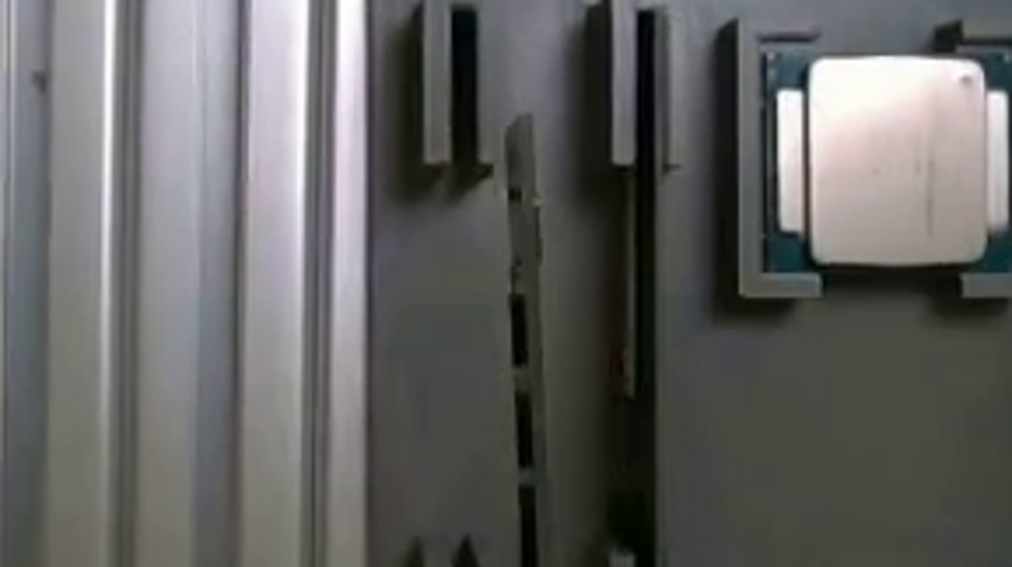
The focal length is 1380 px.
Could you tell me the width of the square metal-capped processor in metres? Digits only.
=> 0.038
